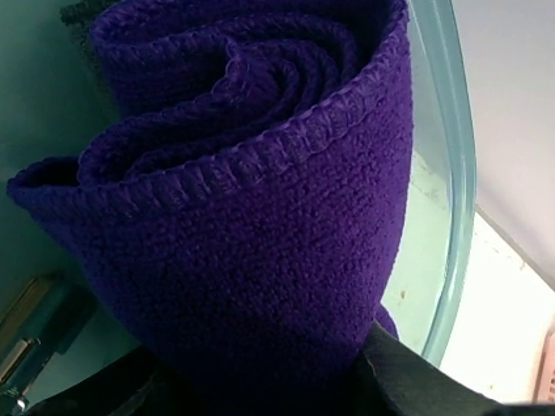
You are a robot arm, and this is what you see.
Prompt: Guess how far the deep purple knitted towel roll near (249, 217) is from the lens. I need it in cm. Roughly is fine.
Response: 7

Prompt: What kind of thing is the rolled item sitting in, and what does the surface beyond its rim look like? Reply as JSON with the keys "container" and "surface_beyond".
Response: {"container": "translucent greenish tub or bin", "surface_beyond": "plain white"}

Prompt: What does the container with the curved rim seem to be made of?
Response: translucent plastic

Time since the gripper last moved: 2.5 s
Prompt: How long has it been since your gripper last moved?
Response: My gripper last moved 2.5 seconds ago.

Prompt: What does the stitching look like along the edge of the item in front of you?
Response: thick, ridged overlock stitching

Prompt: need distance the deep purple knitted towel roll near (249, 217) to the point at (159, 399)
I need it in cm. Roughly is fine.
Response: 3

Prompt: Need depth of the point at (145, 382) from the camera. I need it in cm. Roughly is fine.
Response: 8

